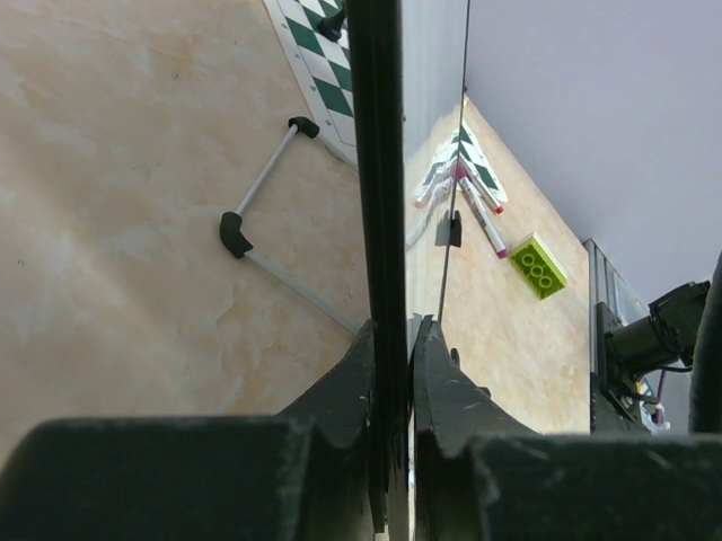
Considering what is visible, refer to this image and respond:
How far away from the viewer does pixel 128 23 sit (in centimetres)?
30.0

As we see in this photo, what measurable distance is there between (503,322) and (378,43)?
1.346 ft

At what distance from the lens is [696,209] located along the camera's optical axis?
76.7 centimetres

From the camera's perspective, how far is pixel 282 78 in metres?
0.393

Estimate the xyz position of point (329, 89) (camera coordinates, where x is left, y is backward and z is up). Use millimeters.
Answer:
(27, -441, 163)

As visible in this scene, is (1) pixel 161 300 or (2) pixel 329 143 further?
(2) pixel 329 143

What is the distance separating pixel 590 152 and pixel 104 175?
2.517ft

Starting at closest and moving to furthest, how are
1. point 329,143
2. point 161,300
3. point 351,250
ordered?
1. point 161,300
2. point 351,250
3. point 329,143

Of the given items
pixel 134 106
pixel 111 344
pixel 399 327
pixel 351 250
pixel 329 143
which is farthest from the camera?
pixel 329 143

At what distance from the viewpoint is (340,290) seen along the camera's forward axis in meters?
0.309

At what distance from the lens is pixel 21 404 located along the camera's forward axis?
0.168 m

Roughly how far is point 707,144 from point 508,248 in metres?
0.451

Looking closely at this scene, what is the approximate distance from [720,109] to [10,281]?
880mm

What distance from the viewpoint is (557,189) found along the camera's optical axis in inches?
33.03

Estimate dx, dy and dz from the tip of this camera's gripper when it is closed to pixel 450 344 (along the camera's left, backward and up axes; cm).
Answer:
(-5.7, -21.7, -3.7)

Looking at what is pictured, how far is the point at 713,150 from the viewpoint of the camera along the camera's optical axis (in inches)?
28.39

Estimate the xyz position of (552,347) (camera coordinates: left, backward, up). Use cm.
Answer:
(-19.8, -49.1, -8.0)

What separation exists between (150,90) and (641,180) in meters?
0.772

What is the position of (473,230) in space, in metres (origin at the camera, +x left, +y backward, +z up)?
(-0.118, -0.503, 0.042)

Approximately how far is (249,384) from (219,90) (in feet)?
0.665

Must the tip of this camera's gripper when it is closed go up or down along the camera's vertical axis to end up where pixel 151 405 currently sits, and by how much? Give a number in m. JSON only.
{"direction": "down", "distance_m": 0.033}

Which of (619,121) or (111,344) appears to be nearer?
(111,344)

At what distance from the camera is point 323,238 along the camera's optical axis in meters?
0.324

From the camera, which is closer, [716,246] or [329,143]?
[329,143]

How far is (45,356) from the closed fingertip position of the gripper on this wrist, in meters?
0.127

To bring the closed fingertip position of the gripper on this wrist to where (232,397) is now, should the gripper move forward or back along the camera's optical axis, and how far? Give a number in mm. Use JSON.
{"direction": "forward", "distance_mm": 72}

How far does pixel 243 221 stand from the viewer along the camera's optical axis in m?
0.281
